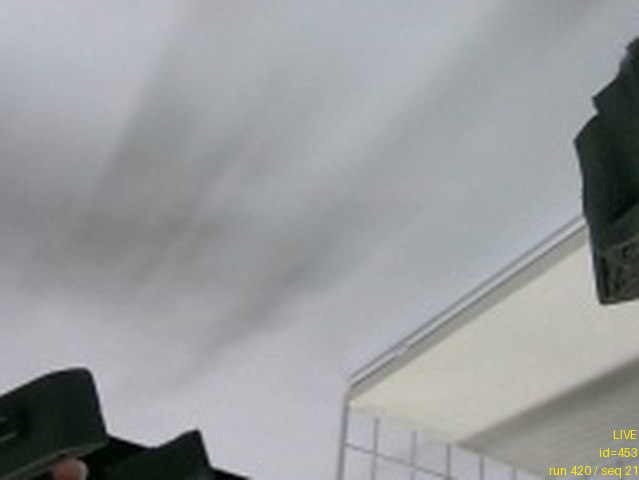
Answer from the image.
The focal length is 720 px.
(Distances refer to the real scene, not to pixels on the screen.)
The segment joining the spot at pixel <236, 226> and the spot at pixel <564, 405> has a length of 19.8 centimetres.
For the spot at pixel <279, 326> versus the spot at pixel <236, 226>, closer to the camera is the spot at pixel <236, 226>.
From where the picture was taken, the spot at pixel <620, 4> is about 21.9 centimetres away.
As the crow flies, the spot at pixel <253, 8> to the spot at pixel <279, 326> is 18.3 centimetres.
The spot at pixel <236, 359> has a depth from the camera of 40.5 centimetres.
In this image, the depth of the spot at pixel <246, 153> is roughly 28.3 centimetres.
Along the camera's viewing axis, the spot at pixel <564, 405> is 37.5 centimetres out.
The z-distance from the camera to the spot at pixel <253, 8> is 23.4 centimetres.
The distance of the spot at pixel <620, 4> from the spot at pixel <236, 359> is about 26.8 centimetres.
